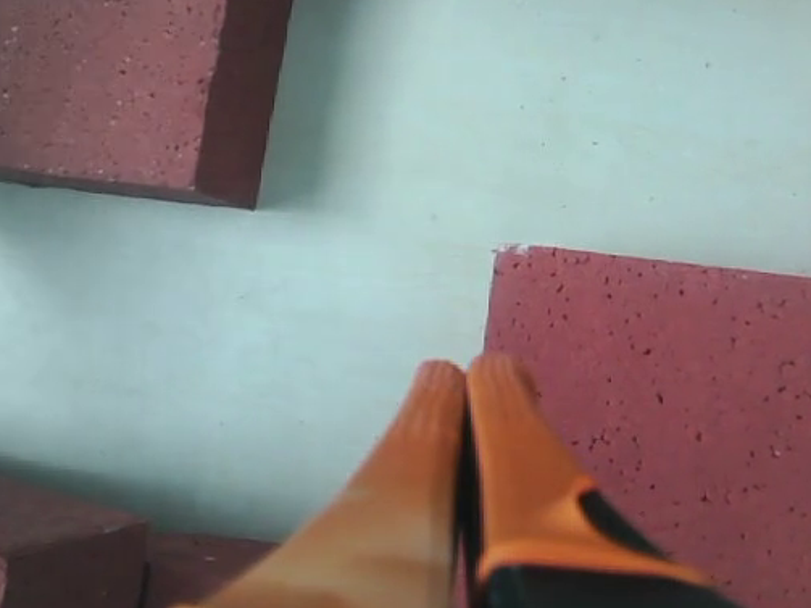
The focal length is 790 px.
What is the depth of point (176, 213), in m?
0.339
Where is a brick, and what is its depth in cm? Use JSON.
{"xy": [789, 429], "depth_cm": 23.2}
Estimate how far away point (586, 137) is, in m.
0.309
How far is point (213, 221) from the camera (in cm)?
33.5
